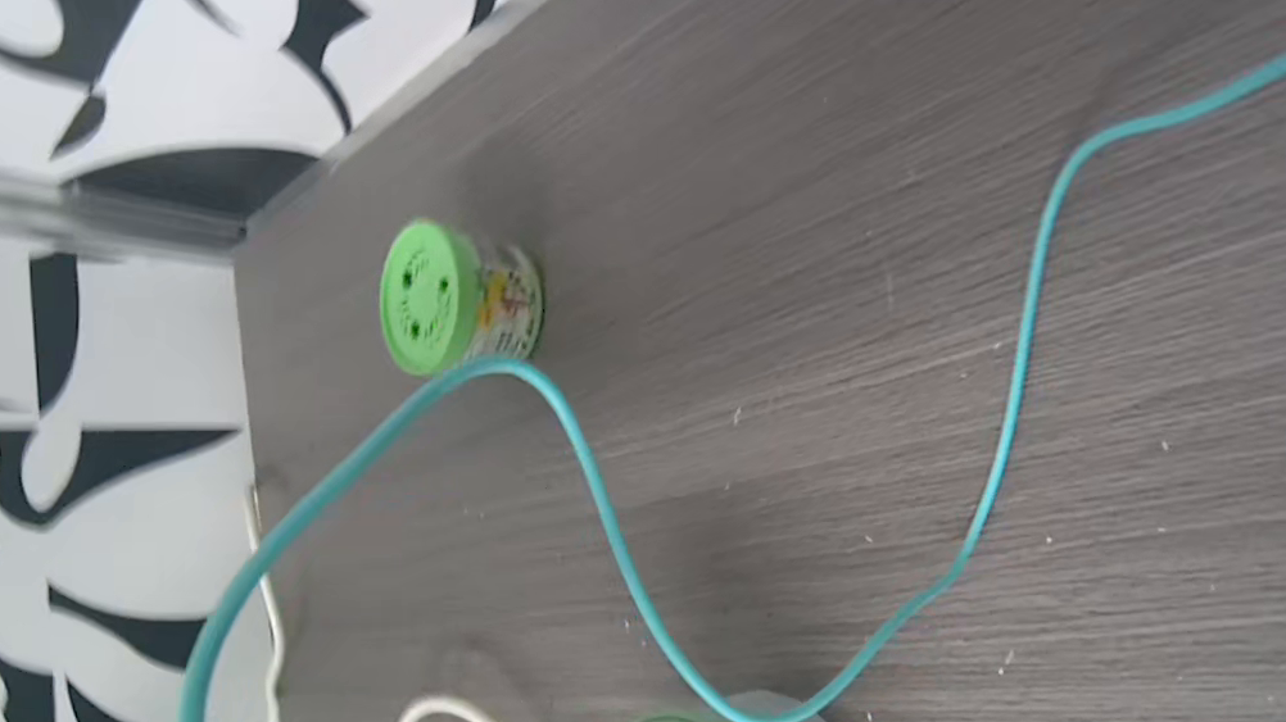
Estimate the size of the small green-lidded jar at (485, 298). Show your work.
Physical size ≈ 7.9 cm
Edges: (381, 298), (543, 298)
Size in the image = 543 - 381 = 162 px
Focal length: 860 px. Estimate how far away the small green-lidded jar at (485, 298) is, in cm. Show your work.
Depth = focal length * physical size / size in the image = 860 * 7.9 / 162 = 41.9 cm
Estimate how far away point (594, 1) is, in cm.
41.3
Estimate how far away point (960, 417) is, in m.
0.300
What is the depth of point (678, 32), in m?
0.380
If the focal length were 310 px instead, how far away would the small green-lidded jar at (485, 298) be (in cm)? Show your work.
Depth = focal length * physical size / size in the image = 310 * 7.9 / 162 = 15.1 cm
